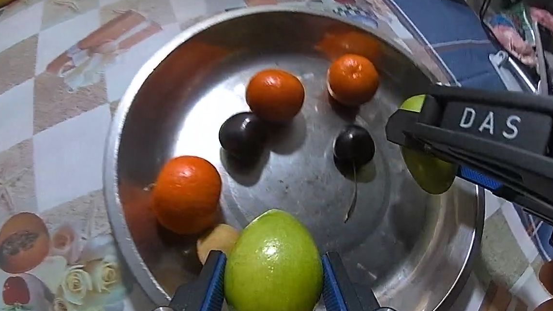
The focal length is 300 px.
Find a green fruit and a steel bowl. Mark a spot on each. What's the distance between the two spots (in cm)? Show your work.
Green fruit: pixel (274, 274), depth ~ 9.7 cm
Steel bowl: pixel (406, 242), depth ~ 17.9 cm
Gap across the image ~ 8.9 cm
Depth gap = 17.9 - 9.7 = 8.2 cm
Total distance = sqrt(gap across the image**2 + depth gap**2) = sqrt(8.9**2 + 8.2**2) = 12.1 cm
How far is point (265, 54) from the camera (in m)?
0.208
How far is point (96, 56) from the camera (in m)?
0.195
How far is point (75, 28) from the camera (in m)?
0.202
